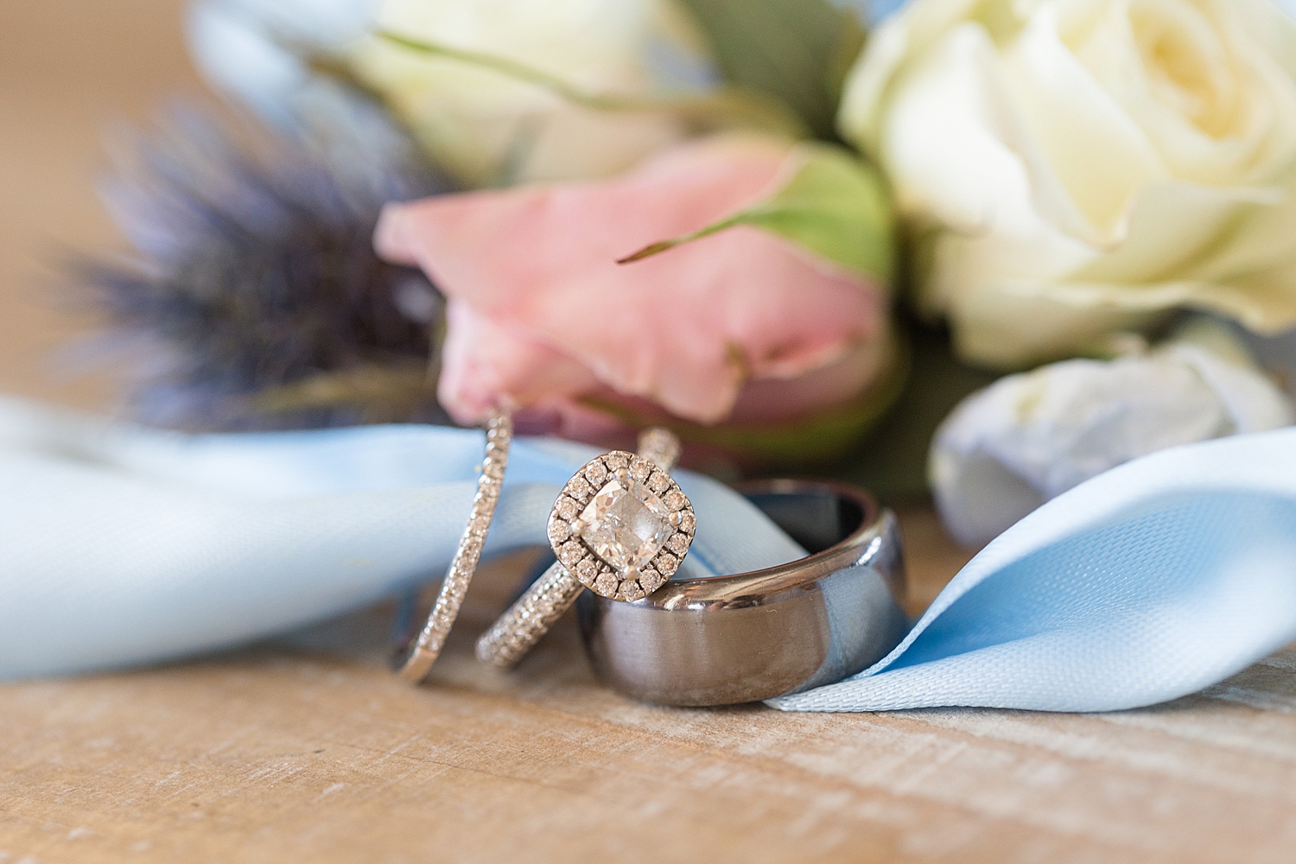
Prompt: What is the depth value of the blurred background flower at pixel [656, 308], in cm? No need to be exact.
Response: Approx. 12 cm.

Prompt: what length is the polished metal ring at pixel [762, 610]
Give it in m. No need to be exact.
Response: Approx. 0.02 m.

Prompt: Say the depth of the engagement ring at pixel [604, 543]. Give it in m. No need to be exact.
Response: Approx. 0.11 m.

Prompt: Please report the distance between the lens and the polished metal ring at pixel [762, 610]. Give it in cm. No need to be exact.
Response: Approx. 11 cm.

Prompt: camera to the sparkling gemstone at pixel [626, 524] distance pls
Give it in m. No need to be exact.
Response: Approx. 0.11 m.

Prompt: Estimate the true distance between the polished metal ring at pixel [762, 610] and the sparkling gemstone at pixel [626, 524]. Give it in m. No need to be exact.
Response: Approx. 0.01 m.

